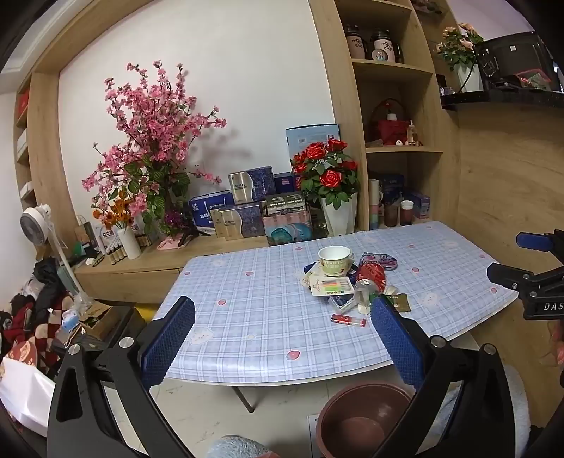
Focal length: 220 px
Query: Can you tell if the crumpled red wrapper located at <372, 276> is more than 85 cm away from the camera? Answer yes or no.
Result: No
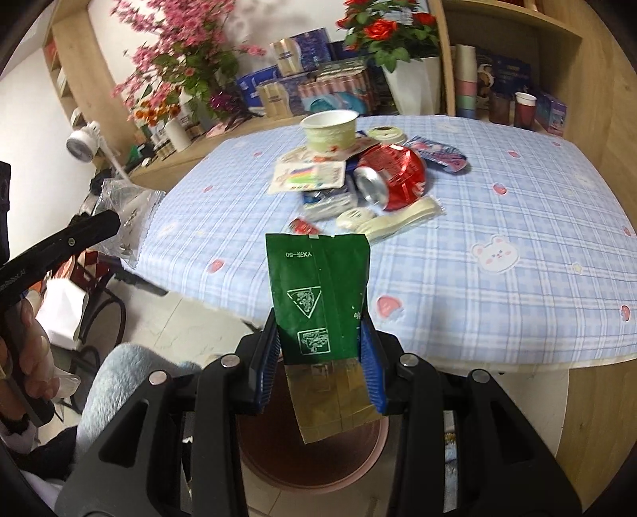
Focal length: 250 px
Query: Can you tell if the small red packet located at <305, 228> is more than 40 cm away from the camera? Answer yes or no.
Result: No
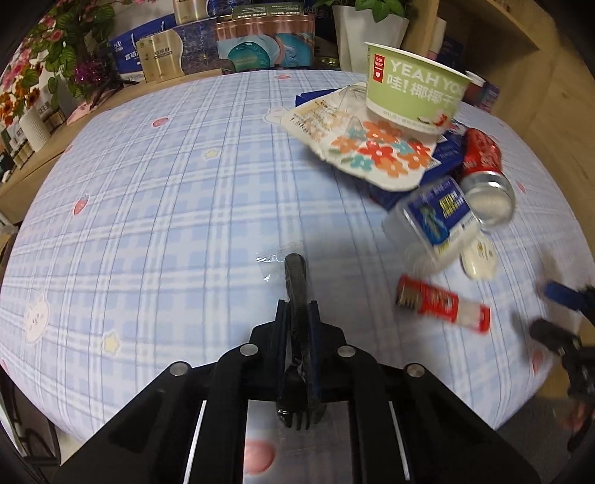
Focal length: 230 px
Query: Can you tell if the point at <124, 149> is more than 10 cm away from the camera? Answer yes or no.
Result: Yes
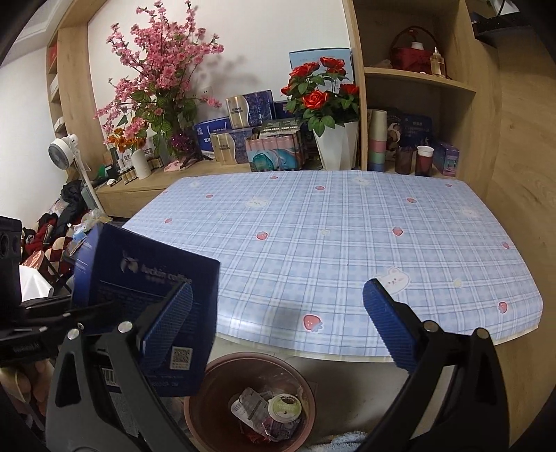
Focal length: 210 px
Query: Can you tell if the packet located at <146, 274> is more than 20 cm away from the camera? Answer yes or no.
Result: No
